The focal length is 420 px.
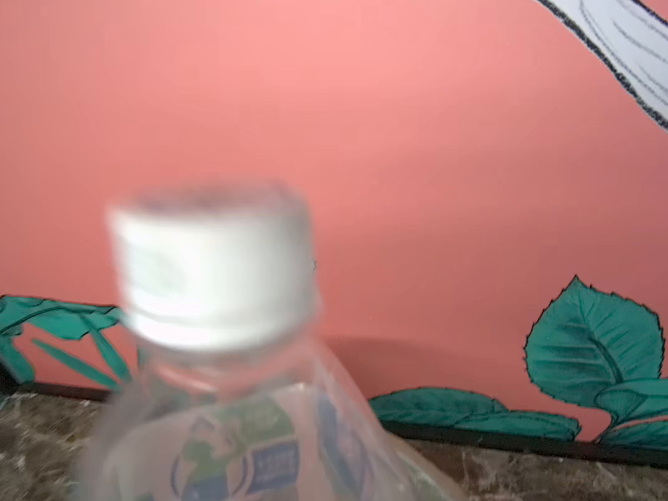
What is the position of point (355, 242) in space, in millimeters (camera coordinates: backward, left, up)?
(-496, -21, 6)

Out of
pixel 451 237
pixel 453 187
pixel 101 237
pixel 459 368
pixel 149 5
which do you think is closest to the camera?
pixel 149 5

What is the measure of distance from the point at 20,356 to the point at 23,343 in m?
0.040

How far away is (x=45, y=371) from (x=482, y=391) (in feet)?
2.466

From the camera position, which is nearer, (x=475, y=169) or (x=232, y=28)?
(x=232, y=28)

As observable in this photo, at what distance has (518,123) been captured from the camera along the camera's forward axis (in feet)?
1.333

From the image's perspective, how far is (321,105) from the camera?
416 mm

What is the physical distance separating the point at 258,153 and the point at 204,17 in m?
0.123

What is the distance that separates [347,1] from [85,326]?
1.887 feet

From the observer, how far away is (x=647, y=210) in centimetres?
43.7

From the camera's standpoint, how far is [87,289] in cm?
58.5

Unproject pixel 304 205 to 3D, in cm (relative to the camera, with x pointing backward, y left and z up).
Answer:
(-47.8, 3.6, 4.5)

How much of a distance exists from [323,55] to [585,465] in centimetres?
59.8

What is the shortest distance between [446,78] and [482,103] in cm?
3.9

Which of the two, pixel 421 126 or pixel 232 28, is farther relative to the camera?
pixel 421 126

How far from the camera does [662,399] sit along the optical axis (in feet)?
1.864

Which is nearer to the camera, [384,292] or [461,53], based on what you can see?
[461,53]

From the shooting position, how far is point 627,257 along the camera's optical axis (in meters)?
0.467

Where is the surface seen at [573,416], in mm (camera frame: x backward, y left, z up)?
(-611, -333, -222)

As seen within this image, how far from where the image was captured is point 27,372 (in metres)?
0.726

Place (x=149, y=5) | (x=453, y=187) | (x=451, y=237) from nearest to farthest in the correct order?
1. (x=149, y=5)
2. (x=453, y=187)
3. (x=451, y=237)

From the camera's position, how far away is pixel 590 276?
48.3 centimetres

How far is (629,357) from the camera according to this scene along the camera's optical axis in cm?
53.9
